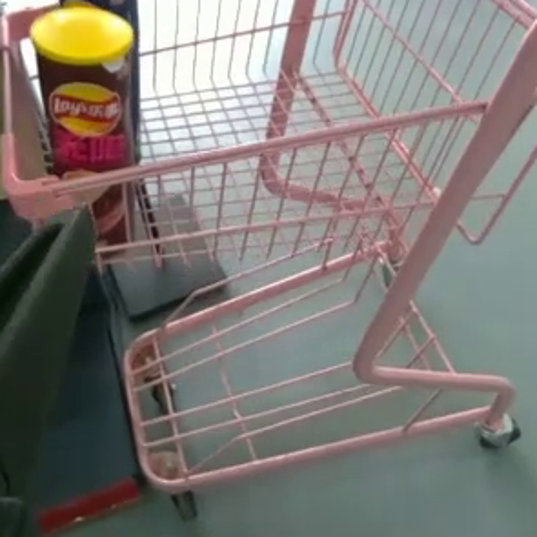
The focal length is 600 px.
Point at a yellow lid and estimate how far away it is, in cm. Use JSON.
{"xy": [81, 35], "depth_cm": 40.4}
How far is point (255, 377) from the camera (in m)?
1.13
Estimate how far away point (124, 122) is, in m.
0.45
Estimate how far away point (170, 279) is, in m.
1.25
